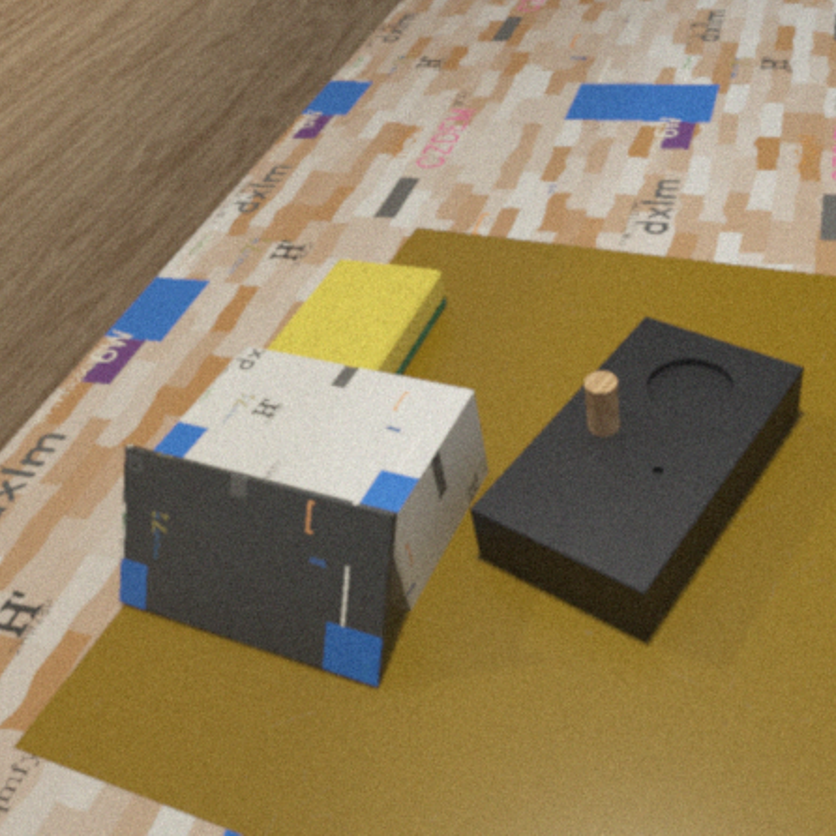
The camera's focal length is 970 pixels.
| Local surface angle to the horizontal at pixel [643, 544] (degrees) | 0 degrees |
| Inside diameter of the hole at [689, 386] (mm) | 40 mm |
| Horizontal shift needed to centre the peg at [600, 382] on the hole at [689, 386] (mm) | 47 mm |
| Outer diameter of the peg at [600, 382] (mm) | 14 mm |
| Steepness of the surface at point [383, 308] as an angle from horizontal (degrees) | 0 degrees |
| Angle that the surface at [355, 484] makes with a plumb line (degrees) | 90 degrees |
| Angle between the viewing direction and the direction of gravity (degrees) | 48 degrees |
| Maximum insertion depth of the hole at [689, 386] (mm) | 4 mm |
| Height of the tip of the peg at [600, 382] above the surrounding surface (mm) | 26 mm |
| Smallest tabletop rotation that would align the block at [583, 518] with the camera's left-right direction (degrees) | 50 degrees |
